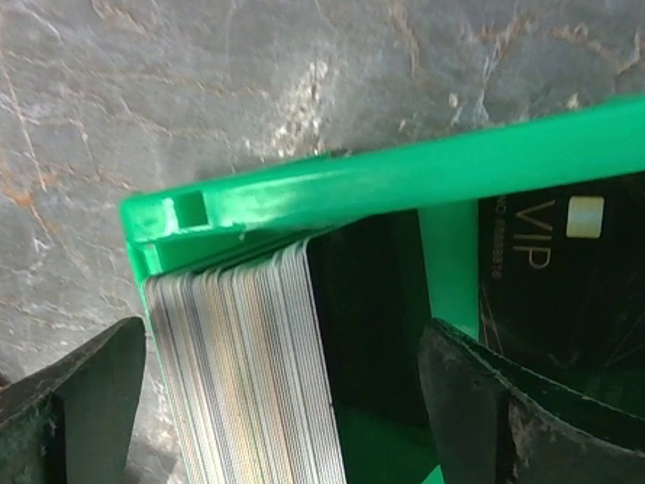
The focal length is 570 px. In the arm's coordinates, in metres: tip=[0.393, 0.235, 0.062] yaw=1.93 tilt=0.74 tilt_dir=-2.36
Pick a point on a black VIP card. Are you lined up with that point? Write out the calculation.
Black VIP card: at (590, 261)
Where the gripper would land if it went straight down: (279, 329)
Offset right in the image: about 0.077 m
Offset up in the image: about 0.016 m
Image right, in the arm's axes = (cos(yaw), sin(yaw)) = (cos(1.93), sin(1.93)) = (-0.352, 0.936)
Image up, in the arm's axes = (-sin(yaw), cos(yaw)) = (-0.936, -0.352)
Move = offset right * image right + offset up * image up = 0.077 * (-0.352, 0.936) + 0.016 * (-0.936, -0.352) = (-0.042, 0.066) m
Target = tip + move = (0.393, 0.235) + (-0.042, 0.066) = (0.351, 0.301) m
Distance to move = sqrt((-0.042)^2 + 0.066^2) = 0.078 m
Lined up (within 0.02 m)? 0.078 >= 0.02, so no
